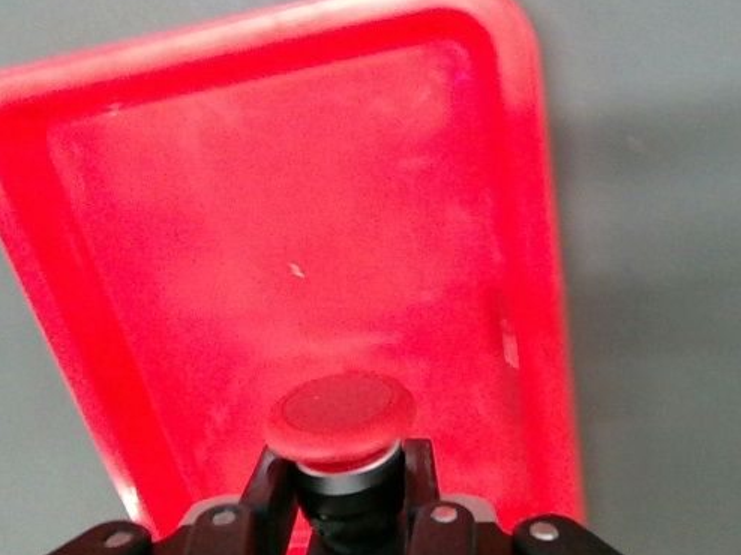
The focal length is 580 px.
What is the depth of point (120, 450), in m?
0.337
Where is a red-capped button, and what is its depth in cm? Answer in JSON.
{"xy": [333, 425], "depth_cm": 13.8}
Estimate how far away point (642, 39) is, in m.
0.242
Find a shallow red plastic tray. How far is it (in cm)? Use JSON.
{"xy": [243, 207], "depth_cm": 29.3}
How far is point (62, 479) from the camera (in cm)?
38.8
